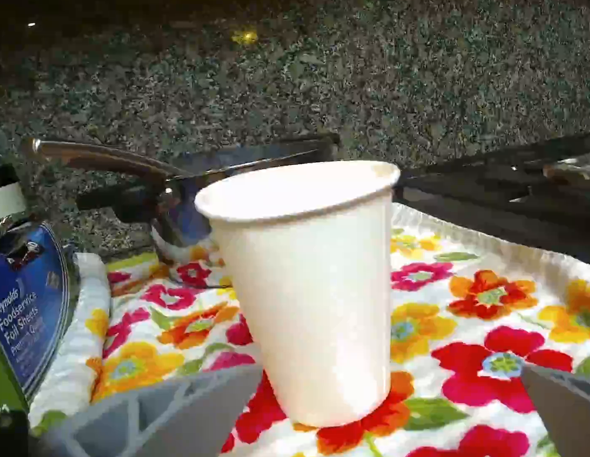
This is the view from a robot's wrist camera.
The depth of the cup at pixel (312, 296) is 149 mm.
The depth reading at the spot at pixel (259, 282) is 151 mm.
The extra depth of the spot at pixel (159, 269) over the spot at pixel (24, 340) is 186 mm.
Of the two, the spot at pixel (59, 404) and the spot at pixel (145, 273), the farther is the spot at pixel (145, 273).
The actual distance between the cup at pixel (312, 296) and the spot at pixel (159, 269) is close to 335 mm.
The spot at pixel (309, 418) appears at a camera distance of 178 mm.
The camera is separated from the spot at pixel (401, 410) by 176 mm.
